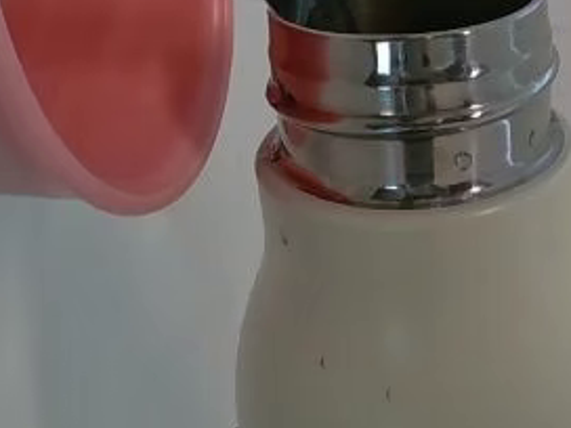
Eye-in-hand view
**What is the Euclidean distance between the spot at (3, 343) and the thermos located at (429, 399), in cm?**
13.4 cm.

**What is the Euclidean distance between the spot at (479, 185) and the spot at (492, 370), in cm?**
2.7 cm.

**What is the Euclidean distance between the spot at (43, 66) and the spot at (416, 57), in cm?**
7.0 cm.

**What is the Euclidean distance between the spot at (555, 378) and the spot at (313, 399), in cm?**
3.6 cm.

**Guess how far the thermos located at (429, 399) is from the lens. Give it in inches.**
4.7 in.

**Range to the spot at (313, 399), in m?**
0.127 m.

